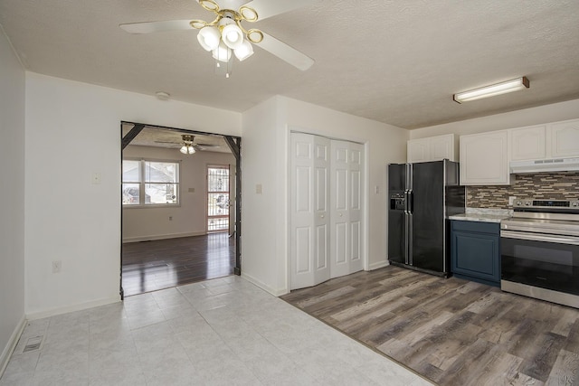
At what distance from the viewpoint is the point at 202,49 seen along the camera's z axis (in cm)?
224

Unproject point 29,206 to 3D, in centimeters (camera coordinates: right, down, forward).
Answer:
(-254, 13, 269)

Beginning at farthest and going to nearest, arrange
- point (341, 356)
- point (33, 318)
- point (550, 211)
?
point (550, 211), point (33, 318), point (341, 356)

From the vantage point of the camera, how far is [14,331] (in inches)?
90.0

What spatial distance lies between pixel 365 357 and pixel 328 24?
2.44 meters

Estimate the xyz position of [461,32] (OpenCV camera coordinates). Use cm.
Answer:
(123, -115, 198)

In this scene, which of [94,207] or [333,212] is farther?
[333,212]

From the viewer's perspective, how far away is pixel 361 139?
13.9 feet

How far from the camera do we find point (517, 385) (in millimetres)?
1808

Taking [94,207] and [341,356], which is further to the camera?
[94,207]

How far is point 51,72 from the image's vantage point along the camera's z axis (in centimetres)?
270

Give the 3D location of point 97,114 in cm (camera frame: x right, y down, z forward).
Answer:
(-212, -87, 304)

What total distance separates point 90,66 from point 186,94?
96 centimetres

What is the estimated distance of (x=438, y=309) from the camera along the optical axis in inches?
115

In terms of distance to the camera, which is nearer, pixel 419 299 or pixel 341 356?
pixel 341 356

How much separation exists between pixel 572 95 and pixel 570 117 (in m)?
0.33

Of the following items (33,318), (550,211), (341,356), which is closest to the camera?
(341,356)

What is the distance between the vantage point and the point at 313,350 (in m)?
2.20

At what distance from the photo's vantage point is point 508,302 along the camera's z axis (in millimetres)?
3121

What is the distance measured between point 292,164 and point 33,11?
98.8 inches

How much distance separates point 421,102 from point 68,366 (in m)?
4.37

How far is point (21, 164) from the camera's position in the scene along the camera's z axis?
255 centimetres

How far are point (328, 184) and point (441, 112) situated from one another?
1.95 metres
